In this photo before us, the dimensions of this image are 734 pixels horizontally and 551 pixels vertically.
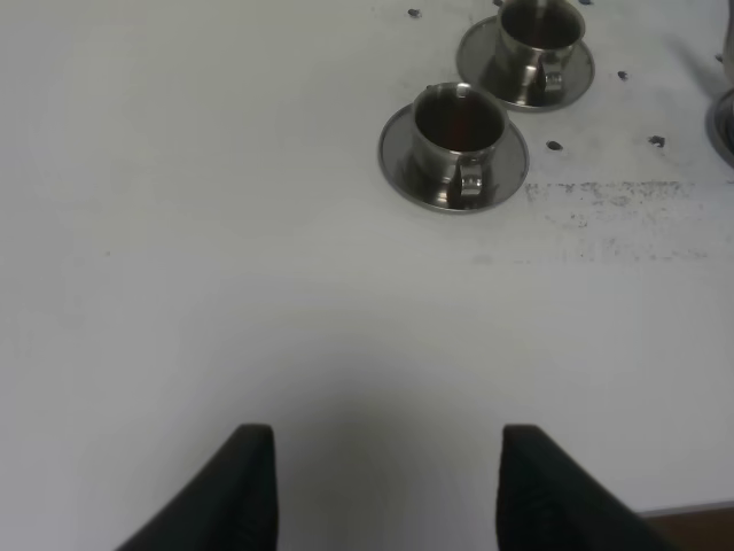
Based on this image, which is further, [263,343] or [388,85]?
[388,85]

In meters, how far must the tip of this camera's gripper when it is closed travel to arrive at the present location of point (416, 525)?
0.233

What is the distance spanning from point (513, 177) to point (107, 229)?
0.831ft

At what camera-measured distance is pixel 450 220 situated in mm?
434

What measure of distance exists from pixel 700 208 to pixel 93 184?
1.258ft

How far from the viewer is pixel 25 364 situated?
1.215ft

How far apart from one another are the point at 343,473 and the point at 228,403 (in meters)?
0.070

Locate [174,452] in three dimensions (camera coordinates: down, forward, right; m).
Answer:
(0.086, 0.349, -0.099)

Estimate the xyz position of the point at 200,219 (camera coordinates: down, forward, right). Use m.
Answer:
(-0.037, 0.425, -0.106)

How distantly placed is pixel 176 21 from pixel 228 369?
282 millimetres

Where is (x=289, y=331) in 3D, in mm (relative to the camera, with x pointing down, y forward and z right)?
(29, 389, -47)

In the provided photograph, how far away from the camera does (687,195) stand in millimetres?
455

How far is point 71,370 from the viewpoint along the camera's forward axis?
0.370m

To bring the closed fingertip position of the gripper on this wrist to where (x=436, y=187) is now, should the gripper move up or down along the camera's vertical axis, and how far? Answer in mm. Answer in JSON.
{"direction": "up", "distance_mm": 87}

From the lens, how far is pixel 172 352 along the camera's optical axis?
378 mm

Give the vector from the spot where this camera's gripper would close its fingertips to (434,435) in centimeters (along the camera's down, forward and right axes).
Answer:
(5.1, 23.7, 2.8)

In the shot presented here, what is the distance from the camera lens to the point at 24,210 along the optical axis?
0.423 metres

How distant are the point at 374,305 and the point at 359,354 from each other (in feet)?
0.105

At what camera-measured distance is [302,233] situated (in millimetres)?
424

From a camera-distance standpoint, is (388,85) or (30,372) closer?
(30,372)

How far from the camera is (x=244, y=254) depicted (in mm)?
414

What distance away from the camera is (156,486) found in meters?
0.340

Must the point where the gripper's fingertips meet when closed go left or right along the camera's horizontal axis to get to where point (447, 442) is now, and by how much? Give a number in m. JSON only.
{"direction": "right", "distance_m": 0.035}

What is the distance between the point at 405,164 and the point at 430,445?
18.1 cm

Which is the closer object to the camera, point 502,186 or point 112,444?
point 112,444
